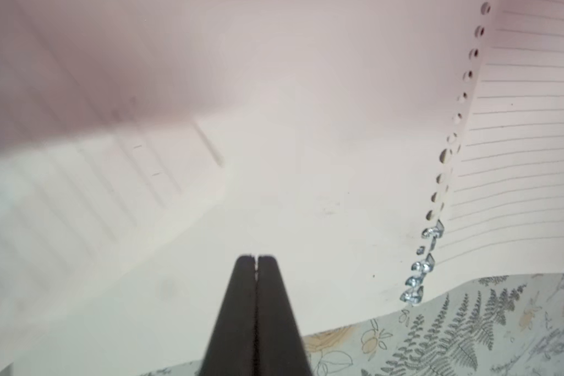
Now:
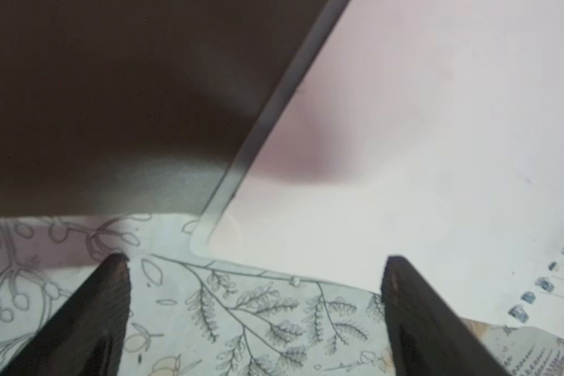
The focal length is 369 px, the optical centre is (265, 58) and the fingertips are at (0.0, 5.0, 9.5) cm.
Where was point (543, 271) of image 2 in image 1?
[412, 258]
